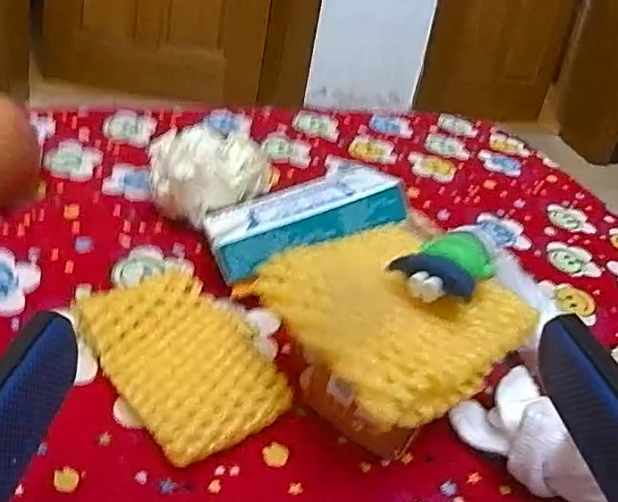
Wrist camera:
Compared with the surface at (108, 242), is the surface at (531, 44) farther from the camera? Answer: yes
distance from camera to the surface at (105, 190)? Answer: roughly 0.301m
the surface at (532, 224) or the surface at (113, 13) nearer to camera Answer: the surface at (532, 224)
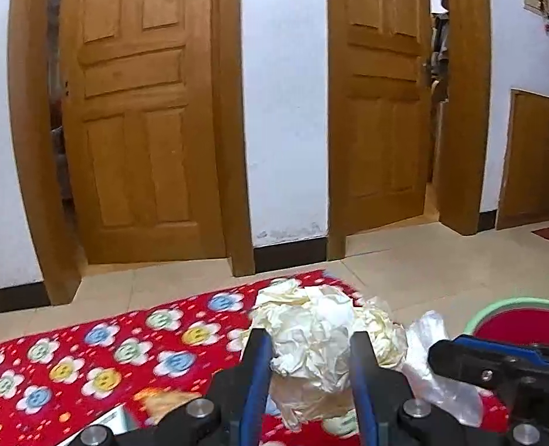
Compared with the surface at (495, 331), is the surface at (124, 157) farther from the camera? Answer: yes
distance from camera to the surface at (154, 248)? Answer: roughly 1.760m
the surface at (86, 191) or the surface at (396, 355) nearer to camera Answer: the surface at (396, 355)
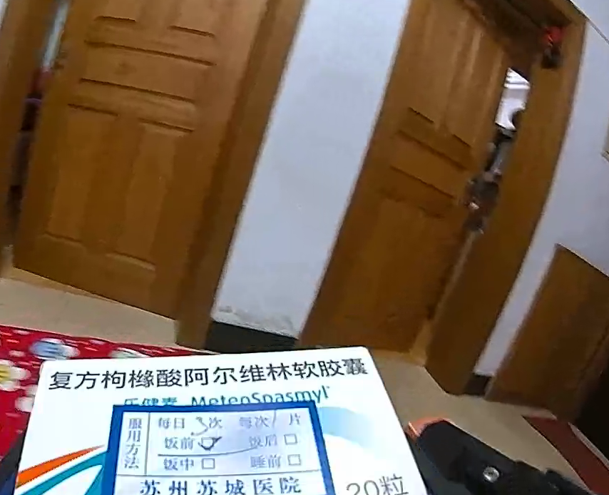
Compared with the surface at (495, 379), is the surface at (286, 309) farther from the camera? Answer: no
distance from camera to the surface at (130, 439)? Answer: roughly 0.082m
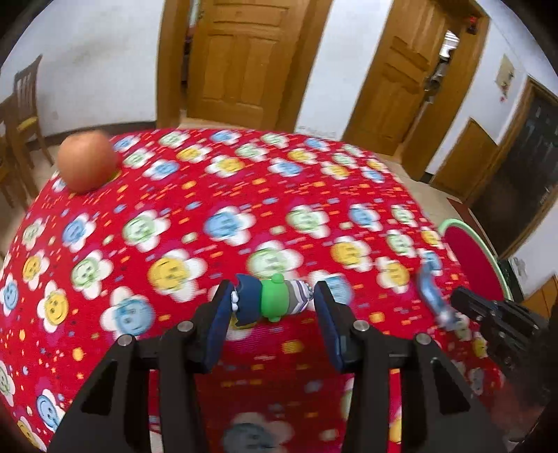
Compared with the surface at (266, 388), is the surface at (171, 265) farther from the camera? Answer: yes
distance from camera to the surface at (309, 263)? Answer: roughly 0.165m
